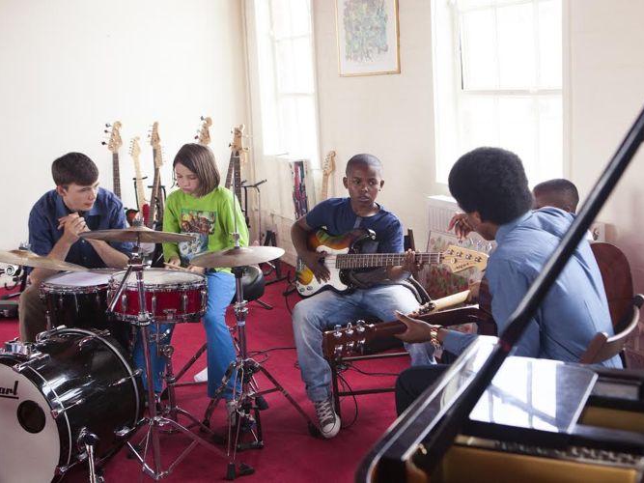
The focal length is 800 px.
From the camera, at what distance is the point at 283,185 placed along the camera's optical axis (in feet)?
21.8

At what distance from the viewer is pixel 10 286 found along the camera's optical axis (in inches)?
261

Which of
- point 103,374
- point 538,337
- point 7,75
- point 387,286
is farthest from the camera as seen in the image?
point 7,75

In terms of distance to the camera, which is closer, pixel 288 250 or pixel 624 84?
pixel 624 84

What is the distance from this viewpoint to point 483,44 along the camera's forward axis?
4409 millimetres

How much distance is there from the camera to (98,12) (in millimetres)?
6785

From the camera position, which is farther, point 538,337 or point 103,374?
point 103,374

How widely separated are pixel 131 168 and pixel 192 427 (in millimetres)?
3753

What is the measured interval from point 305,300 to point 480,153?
1.51m

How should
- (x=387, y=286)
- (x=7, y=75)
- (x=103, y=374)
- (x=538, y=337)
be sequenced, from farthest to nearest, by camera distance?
(x=7, y=75) > (x=387, y=286) > (x=103, y=374) > (x=538, y=337)

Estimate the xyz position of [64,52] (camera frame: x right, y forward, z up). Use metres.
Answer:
(-2.14, 6.68, 1.57)

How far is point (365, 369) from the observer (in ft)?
14.0

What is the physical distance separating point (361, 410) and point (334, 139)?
2.57 metres

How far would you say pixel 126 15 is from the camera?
22.6 ft

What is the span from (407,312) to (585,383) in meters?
1.77

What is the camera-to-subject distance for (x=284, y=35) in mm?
6719

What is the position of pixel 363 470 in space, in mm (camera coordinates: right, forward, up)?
(73, 1399, -401)

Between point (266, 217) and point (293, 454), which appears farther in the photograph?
point (266, 217)

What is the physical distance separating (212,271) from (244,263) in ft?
2.78

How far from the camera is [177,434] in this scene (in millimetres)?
3625

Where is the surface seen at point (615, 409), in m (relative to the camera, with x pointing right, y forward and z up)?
(0.60, 1.62, -0.34)

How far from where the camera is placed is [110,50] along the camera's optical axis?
6850mm

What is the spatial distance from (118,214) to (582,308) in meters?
2.51
